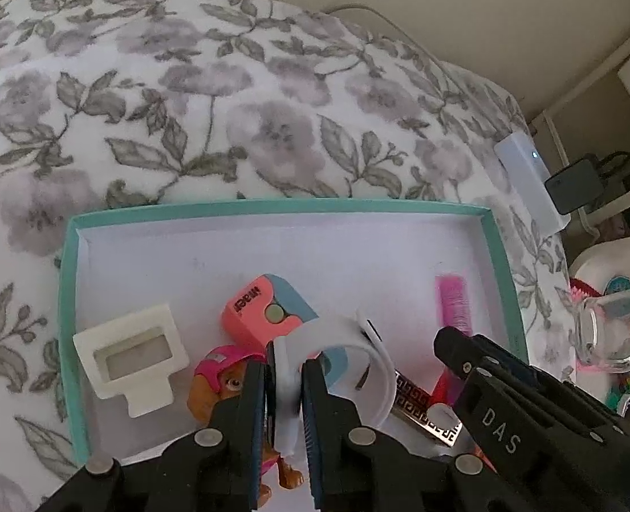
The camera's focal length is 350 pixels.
The estimated depth of the surface at x=531, y=246 from the camera is 313 millimetres.
The estimated depth of the surface at x=55, y=292 from the camera is 159 millimetres.
The estimated depth of the surface at x=334, y=423 from the camera is 79 millimetres.
The estimated depth of the surface at x=290, y=28 from the camera is 296 millimetres.
The estimated depth of the surface at x=157, y=238 from the camera is 187 millimetres.
The estimated depth of the surface at x=499, y=213 from the camera is 305 millimetres.
